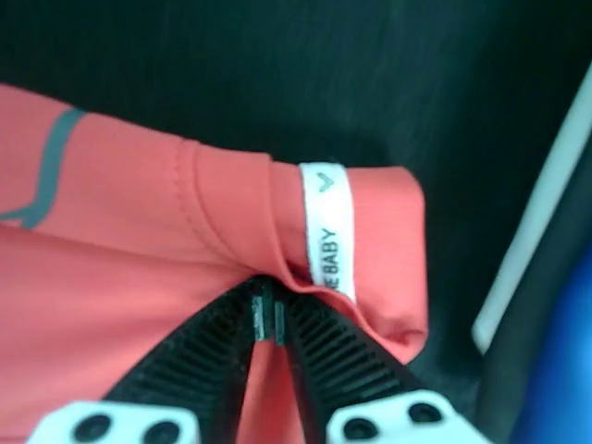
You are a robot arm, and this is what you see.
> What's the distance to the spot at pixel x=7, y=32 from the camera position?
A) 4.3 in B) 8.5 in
A)
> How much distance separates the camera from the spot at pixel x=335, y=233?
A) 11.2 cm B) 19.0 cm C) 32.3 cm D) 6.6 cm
A)
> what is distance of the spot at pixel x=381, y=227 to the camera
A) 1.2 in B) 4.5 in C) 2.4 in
B)
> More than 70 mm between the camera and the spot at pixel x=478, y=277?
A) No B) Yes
B)
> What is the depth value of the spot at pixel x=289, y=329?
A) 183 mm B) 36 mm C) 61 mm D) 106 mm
D)
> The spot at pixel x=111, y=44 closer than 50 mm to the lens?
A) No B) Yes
A)
